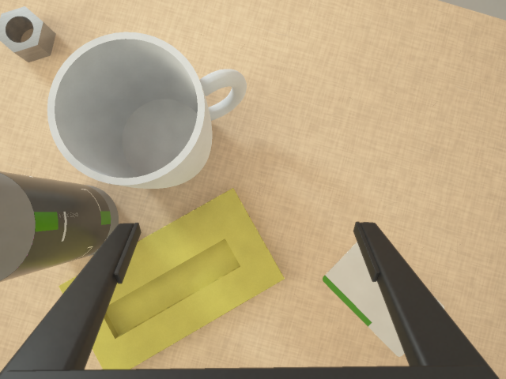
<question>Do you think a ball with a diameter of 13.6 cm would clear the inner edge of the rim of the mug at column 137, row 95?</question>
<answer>no</answer>
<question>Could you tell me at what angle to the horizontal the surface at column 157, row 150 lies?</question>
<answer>0 deg</answer>
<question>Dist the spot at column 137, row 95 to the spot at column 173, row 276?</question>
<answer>13.9 cm</answer>
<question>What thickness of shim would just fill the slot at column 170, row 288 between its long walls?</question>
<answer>2.4 cm</answer>
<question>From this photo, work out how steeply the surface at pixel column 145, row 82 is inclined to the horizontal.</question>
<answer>86 deg</answer>
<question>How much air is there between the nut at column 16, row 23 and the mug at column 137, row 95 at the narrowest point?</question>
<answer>7.9 cm</answer>
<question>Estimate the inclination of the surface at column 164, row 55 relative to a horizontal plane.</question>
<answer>90 deg</answer>
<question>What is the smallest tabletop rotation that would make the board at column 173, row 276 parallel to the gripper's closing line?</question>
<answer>29 deg</answer>
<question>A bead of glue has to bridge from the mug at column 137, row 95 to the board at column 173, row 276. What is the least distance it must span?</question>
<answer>2.2 cm</answer>
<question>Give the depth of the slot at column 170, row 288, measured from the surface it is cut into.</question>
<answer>0.7 cm</answer>
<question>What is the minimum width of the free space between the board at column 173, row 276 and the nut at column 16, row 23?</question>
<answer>16.6 cm</answer>
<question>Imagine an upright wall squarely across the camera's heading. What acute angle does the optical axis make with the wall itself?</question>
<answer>4 deg</answer>
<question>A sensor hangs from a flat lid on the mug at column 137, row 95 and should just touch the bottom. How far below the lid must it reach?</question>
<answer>8.1 cm</answer>
